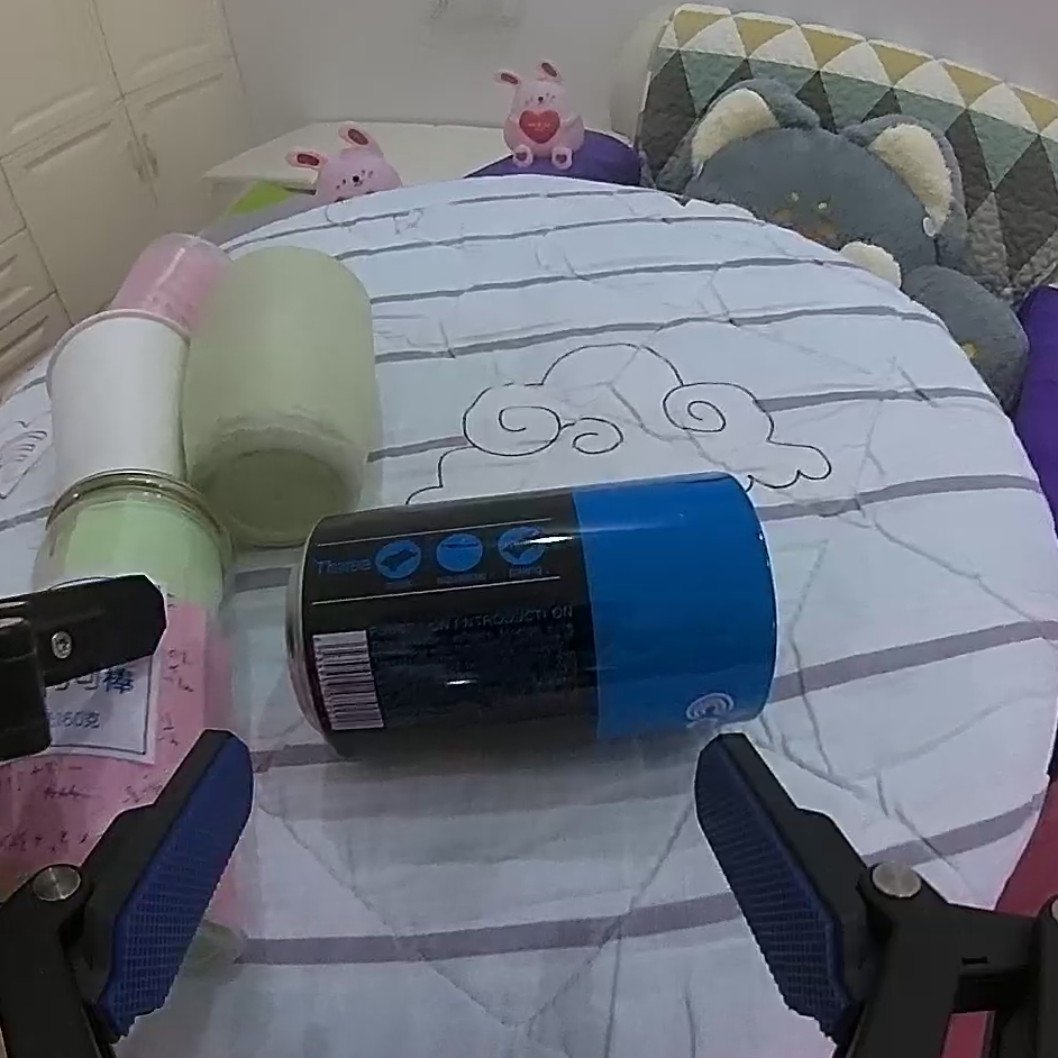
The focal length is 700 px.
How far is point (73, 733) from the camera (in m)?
0.130
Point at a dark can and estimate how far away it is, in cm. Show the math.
Position in the image: (616, 607)
Opposite edges: (289, 646), (772, 591)
Apparent span = √((772 − 289)² + (646 − 591)²) = 486 px
Real span ≈ 10.9 cm
Depth = focal length × real span / apparent span = 700 × 10.9 / 486 = 15.7 cm
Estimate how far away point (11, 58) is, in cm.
111.9
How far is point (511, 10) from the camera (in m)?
1.082
